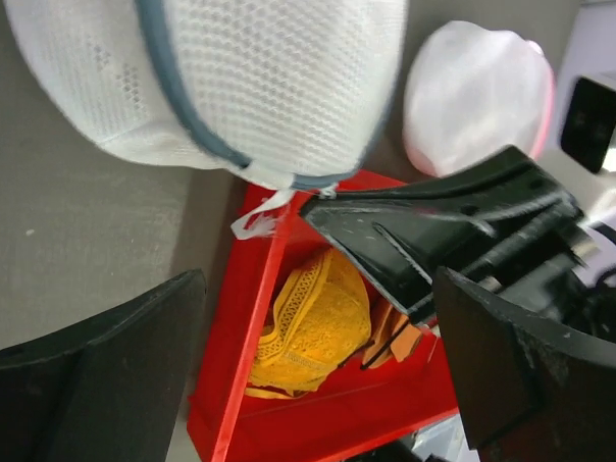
<question>Camera-to-yellow bra at pixel (314, 323) range?</question>
<answer>Approximately 361 millimeters.</answer>
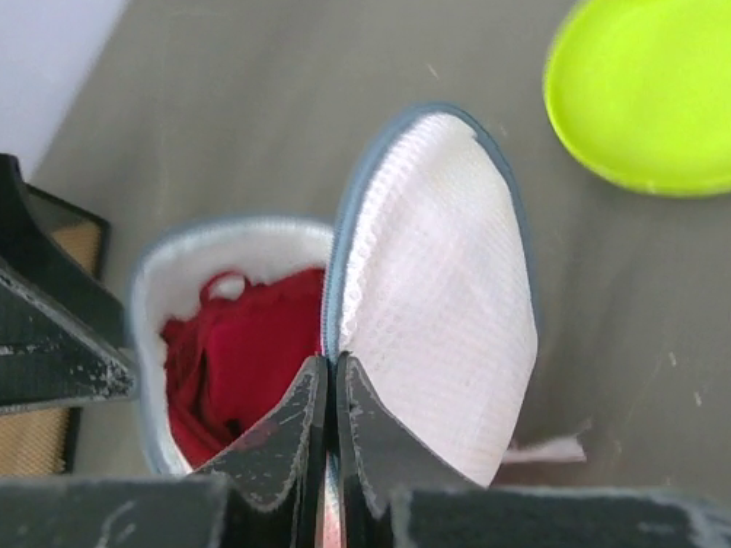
<question>Camera-to-point (605, 59) range?</question>
<answer>Approximately 339 millimeters.</answer>
